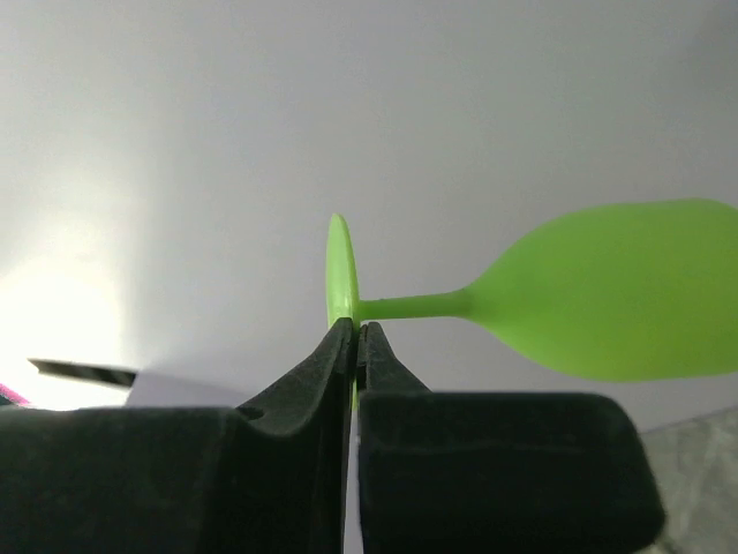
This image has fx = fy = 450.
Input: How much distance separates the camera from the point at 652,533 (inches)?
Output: 1.2 inches.
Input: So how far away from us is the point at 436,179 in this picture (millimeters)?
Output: 305 millimeters.
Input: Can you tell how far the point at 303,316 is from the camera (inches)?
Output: 21.9 inches.
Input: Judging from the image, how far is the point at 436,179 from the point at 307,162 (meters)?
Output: 0.091 meters.
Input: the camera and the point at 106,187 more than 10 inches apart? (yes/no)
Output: Yes.
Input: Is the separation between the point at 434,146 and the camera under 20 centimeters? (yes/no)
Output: No.
